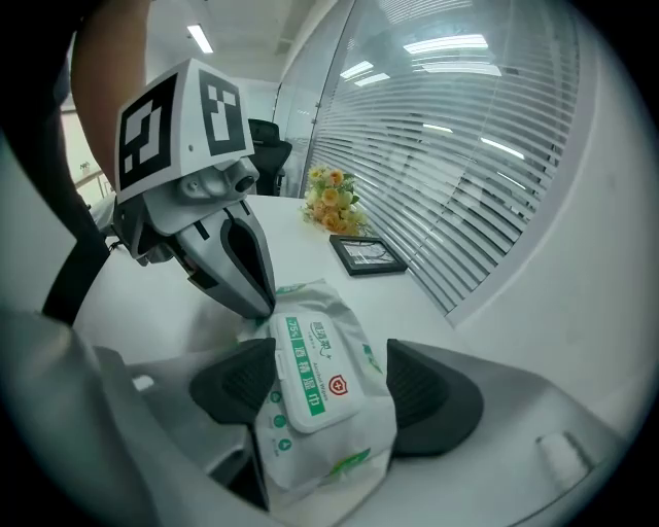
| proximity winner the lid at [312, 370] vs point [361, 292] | The lid at [312, 370]. |
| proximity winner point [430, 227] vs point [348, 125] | Point [430, 227]. |
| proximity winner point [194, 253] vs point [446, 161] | Point [194, 253]. |
